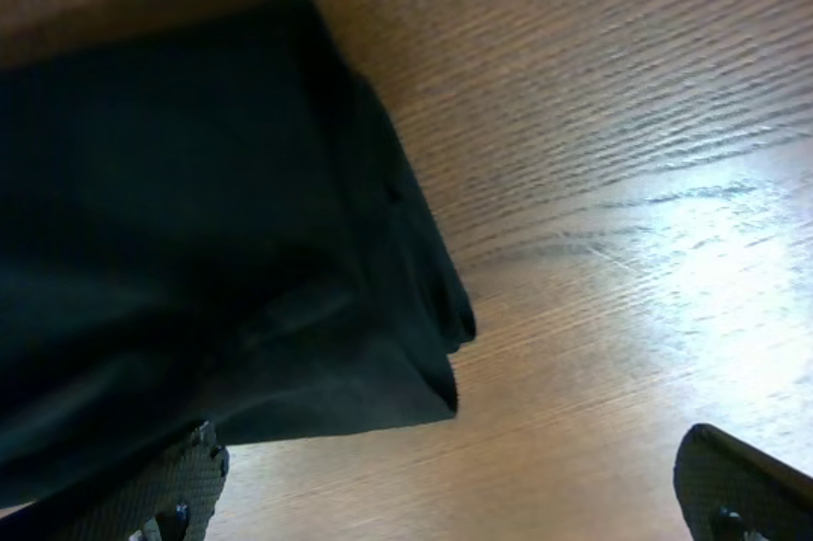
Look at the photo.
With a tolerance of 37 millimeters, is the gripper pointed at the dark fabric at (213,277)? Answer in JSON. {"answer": false}
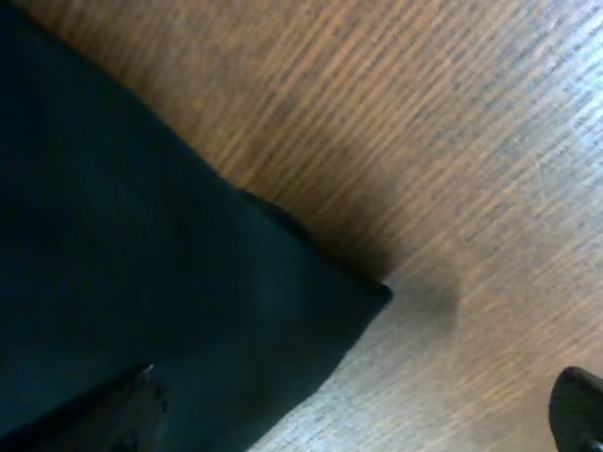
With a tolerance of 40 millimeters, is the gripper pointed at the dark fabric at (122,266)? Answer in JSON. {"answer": false}
